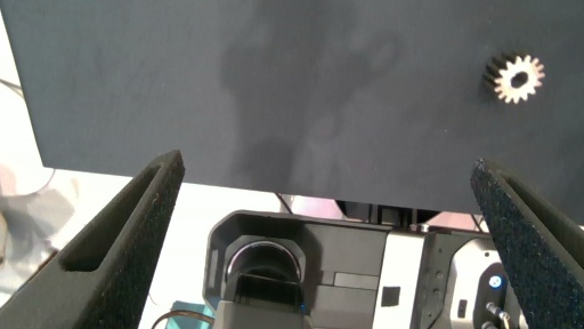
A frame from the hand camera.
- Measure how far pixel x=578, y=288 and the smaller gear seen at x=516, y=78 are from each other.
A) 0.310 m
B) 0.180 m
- A
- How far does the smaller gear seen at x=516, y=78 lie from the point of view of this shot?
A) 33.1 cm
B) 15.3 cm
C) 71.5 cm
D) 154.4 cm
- A
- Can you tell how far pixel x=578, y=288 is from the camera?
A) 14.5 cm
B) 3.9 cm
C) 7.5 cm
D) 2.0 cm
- C
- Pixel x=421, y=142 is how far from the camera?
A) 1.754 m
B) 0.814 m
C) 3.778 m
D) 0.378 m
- D
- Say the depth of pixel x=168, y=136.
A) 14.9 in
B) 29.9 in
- A
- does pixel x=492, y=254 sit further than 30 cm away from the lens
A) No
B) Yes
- B
